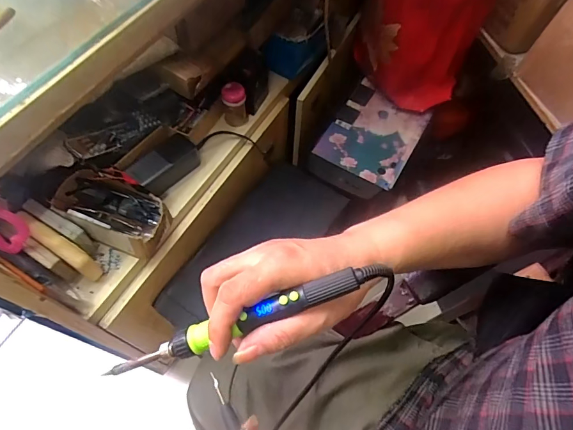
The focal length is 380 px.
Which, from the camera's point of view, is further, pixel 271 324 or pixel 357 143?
pixel 357 143

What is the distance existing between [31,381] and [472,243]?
1.15 meters

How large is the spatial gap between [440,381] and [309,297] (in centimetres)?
25.9

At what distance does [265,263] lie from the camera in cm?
27.6

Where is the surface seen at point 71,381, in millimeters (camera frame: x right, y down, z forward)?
(-571, 441, 1007)

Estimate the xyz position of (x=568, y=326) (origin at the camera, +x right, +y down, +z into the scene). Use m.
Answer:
(0.207, 0.082, 0.278)

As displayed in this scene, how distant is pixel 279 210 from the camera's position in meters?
0.83

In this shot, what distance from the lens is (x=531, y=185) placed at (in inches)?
14.56

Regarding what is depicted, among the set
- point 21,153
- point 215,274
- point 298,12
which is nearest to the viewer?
point 215,274

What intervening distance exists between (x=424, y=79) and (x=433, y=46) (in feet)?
0.34

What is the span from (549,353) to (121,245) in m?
0.56

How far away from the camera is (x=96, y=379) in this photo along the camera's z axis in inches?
39.68

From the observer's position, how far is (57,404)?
98.9 centimetres

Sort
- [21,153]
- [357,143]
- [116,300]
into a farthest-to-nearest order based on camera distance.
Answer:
[357,143] > [116,300] > [21,153]

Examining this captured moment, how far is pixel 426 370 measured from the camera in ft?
1.43

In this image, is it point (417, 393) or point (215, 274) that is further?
point (417, 393)

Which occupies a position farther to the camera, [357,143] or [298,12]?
[357,143]

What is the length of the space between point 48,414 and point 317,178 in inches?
36.18

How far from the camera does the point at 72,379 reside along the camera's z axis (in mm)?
1010

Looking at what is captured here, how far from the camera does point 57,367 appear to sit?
3.345 ft

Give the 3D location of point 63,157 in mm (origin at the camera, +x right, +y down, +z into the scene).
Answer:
(-344, -89, 585)

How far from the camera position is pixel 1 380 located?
3.331 feet

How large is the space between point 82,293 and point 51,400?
621 mm
